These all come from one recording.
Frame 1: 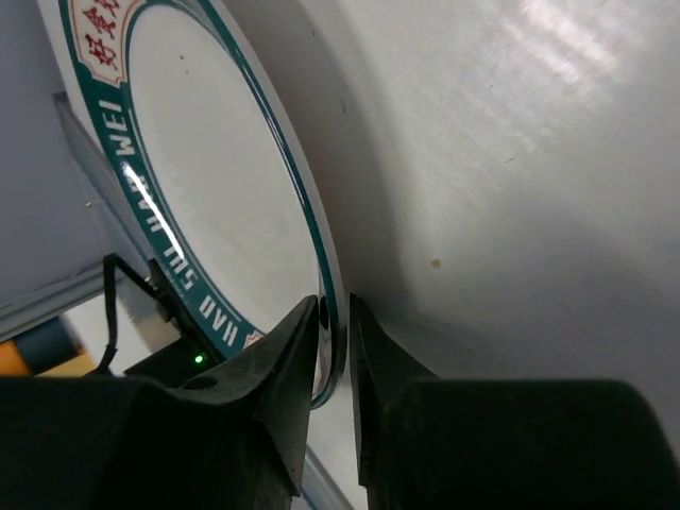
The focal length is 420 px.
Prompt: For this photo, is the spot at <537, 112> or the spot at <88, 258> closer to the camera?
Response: the spot at <537, 112>

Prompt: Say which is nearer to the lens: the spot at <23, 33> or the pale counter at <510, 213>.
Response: the pale counter at <510, 213>

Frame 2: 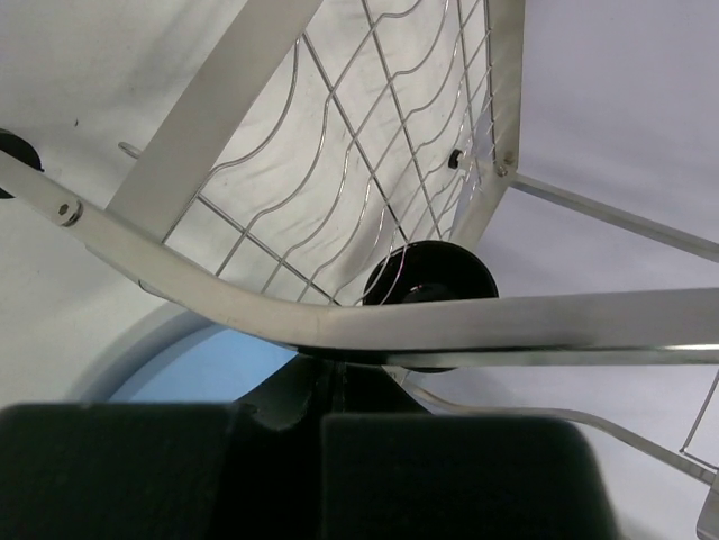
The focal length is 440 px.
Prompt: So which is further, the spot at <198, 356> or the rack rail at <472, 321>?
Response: the spot at <198, 356>

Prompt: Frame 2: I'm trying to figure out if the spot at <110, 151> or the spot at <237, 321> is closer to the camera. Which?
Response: the spot at <237, 321>

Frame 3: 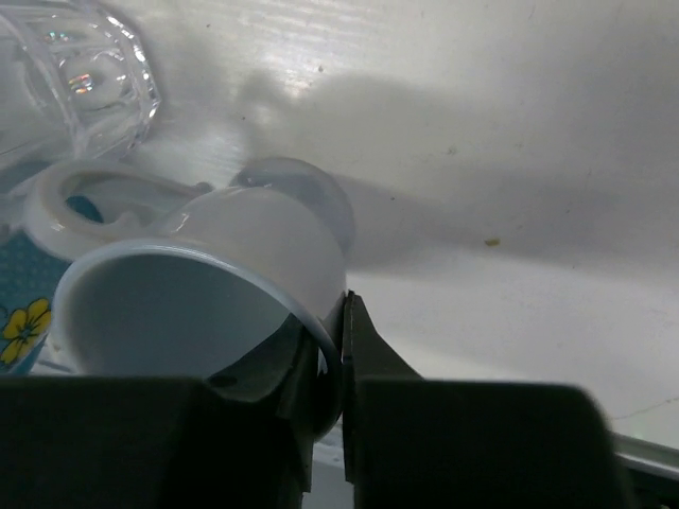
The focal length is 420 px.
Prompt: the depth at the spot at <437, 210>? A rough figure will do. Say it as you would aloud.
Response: one hundred eighty-four millimetres

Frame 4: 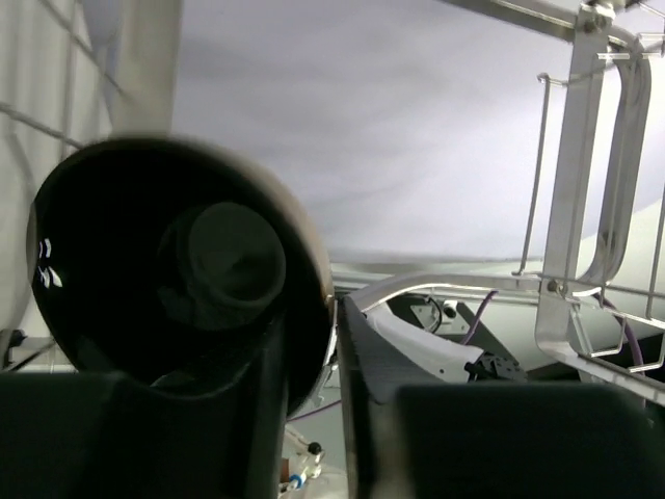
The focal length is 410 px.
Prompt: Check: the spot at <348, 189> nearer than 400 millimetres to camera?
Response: nope

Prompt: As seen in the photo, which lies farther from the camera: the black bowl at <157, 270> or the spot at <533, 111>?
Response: the spot at <533, 111>

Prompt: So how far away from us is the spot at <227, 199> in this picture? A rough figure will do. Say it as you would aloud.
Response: one hundred sixty-seven millimetres

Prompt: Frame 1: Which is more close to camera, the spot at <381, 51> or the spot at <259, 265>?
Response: the spot at <381, 51>

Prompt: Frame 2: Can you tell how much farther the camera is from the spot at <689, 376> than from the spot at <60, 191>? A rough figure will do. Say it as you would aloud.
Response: four hundred seventy-five millimetres

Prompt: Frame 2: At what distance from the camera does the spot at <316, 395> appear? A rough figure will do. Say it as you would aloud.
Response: eighty-three millimetres

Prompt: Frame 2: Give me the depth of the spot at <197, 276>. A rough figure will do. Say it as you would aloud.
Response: one hundred one millimetres

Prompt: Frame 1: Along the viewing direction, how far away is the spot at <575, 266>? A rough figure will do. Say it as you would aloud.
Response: seventy-seven millimetres

